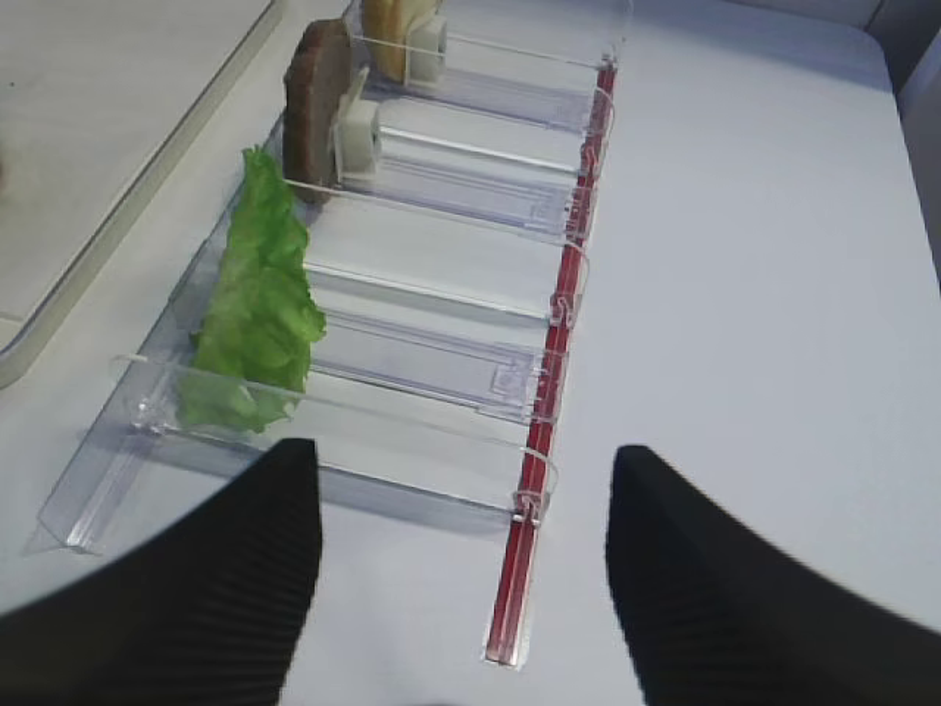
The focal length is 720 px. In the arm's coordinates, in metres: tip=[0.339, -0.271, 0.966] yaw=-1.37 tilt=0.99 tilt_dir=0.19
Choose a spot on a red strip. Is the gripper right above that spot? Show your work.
Red strip: pixel (505, 636)
Spot straight below the gripper: (461, 672)
Gap right in the picture ≈ 0.017 m
Gap up in the picture ≈ 0.013 m
Picture right, in the arm's axes = (cos(yaw), sin(yaw)) = (cos(-1.37), sin(-1.37)) = (0.199, -0.980)
Picture up, in the arm's axes = (-sin(yaw), cos(yaw)) = (0.980, 0.199)
Move = gap right × picture right + gap up × picture up = 0.017 × (0.199, -0.980) + 0.013 × (0.980, 0.199) = (0.016, -0.014) m
Target = tip + move = (0.339, -0.271) + (0.016, -0.014) = (0.355, -0.285) m
Length of the move = √(0.016² + (-0.014)²) = 0.021 m
Lined up (within 0.02 m)? 0.021 ≥ 0.02, so no
